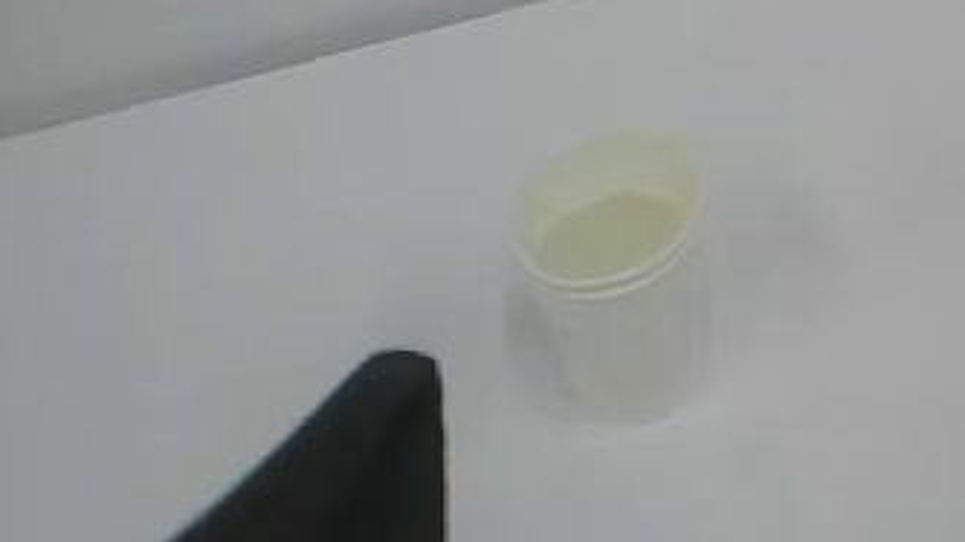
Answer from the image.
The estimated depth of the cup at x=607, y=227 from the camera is 0.523 m.
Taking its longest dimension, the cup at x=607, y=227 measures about 0.100 m.
